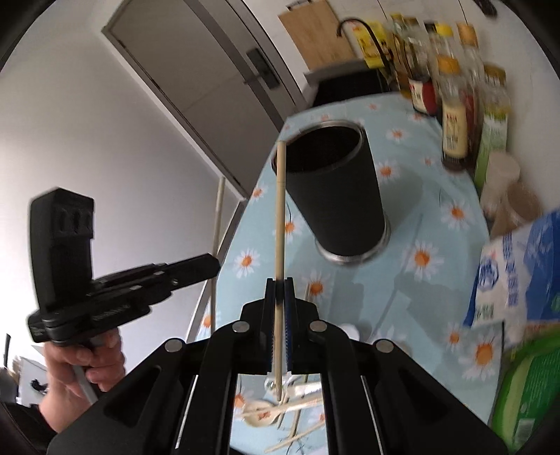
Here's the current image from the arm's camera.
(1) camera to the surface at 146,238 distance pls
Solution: It's 124.2 cm away.
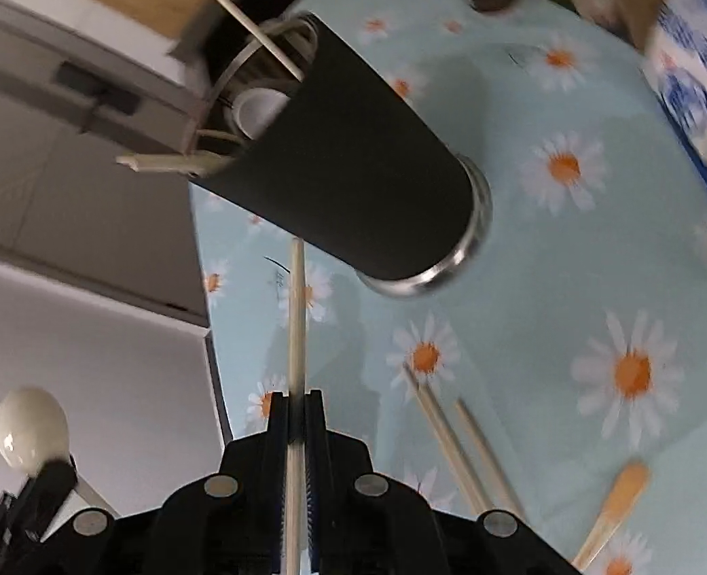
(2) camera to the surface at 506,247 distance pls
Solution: It's 25.3 cm away.
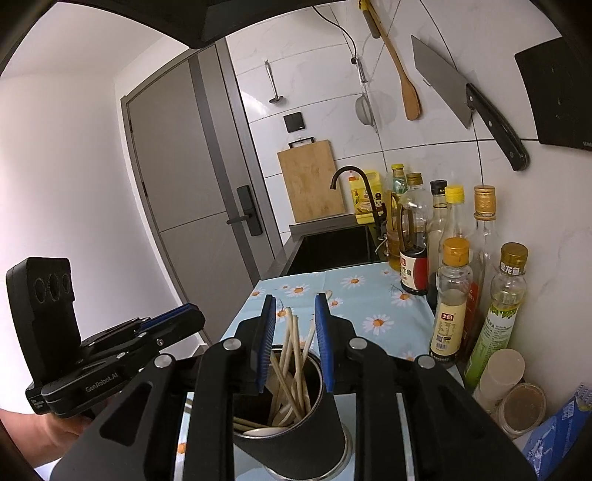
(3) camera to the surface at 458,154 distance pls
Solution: It's 28.2 cm away.
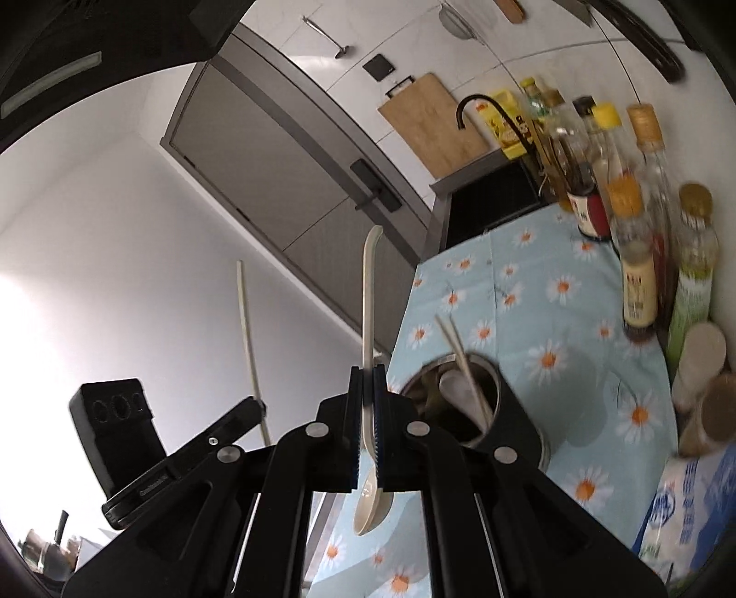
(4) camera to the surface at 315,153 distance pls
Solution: It's 111.4 cm away.
